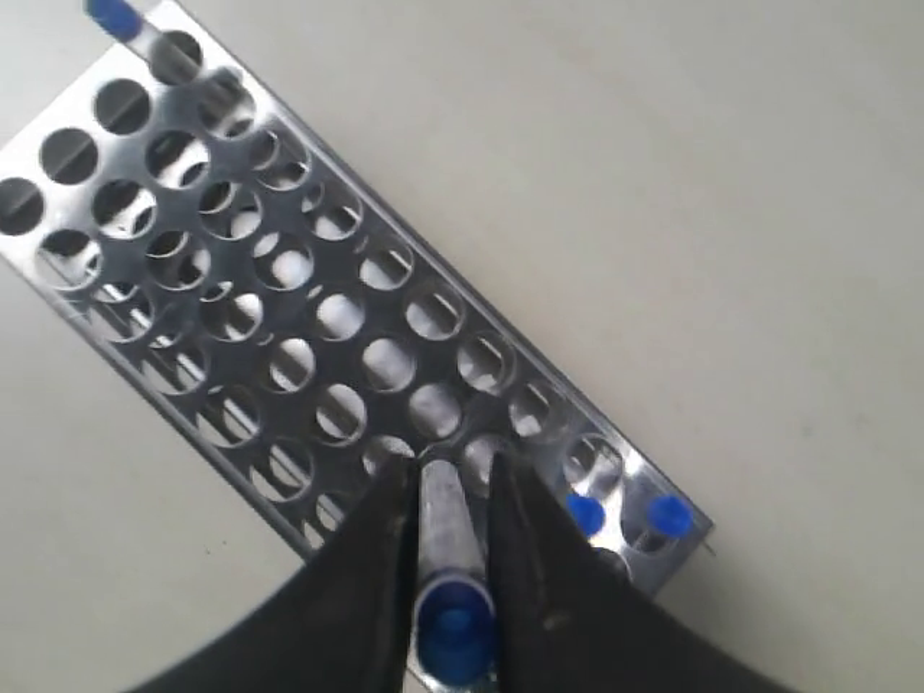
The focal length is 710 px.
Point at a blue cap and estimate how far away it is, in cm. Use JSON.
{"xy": [456, 614], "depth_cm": 9.3}
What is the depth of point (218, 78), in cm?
26.1
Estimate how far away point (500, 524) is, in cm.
10.0
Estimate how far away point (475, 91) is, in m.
0.36
